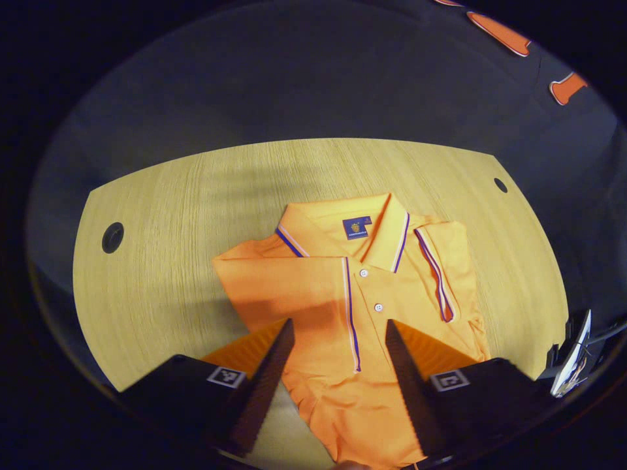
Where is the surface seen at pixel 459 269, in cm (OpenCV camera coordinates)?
(21.1, 5.8, 24.7)

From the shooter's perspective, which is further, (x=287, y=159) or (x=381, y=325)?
(x=287, y=159)

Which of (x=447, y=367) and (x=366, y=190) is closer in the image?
(x=447, y=367)

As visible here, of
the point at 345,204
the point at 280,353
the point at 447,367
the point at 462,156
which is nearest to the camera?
the point at 447,367

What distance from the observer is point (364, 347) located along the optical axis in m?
0.20

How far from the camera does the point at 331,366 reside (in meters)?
0.19

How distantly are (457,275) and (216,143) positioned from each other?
0.44 metres

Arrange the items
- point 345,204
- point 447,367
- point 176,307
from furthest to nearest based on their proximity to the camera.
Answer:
point 345,204
point 176,307
point 447,367

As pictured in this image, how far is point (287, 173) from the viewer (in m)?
0.31

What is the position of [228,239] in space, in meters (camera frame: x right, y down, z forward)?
(-0.109, 0.007, 0.254)

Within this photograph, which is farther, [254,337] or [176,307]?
[176,307]

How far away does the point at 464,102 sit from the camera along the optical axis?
0.22m

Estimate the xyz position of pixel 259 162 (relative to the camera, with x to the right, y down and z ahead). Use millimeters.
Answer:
(-89, -132, 311)

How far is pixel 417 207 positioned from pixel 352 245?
0.451ft

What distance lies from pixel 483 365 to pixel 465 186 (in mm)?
420

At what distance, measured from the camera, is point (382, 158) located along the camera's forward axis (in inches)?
13.46

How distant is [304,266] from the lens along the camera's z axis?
23.4 cm

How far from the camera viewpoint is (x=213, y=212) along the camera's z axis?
0.882 ft

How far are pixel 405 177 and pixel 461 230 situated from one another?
0.469 ft

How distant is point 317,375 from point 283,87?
39.8 cm

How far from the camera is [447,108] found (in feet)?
0.81

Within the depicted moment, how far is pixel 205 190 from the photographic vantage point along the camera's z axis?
0.28 m

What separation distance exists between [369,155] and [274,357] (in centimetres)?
36.3
